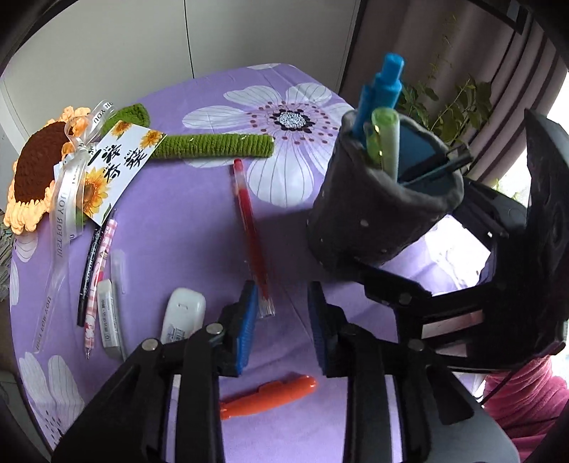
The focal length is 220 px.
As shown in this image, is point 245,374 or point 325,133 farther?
point 325,133

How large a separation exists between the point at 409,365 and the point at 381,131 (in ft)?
0.270

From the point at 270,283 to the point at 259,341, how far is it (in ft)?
0.135

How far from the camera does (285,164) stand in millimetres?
204

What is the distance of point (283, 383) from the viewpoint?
118 mm

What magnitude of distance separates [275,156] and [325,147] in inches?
2.26

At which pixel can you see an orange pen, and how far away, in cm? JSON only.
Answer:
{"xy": [268, 395], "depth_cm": 10.7}

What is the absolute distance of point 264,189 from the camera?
7.39 inches

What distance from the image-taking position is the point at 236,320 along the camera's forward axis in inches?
3.41

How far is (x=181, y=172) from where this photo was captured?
0.626 feet

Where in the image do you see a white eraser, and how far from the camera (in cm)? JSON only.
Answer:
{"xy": [108, 316], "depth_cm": 11.4}

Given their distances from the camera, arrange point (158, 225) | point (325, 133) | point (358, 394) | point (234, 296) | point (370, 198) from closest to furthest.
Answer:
point (358, 394), point (370, 198), point (234, 296), point (158, 225), point (325, 133)

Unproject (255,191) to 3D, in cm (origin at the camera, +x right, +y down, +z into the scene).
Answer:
(-2.6, -3.6, 18.6)

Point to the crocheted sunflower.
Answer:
(35, 167)

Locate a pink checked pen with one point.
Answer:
(95, 279)

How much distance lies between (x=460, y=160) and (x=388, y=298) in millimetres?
80

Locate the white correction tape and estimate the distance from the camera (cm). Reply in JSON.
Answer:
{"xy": [183, 313], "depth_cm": 11.8}

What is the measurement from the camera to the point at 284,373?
121 mm

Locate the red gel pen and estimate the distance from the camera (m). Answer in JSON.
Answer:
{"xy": [251, 235], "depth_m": 0.165}

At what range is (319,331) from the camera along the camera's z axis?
0.278ft

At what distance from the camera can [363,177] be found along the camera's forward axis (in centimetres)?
7.8

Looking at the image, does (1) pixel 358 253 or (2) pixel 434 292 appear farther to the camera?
(2) pixel 434 292

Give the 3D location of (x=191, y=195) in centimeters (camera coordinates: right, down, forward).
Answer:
(-8.4, -3.3, 17.9)
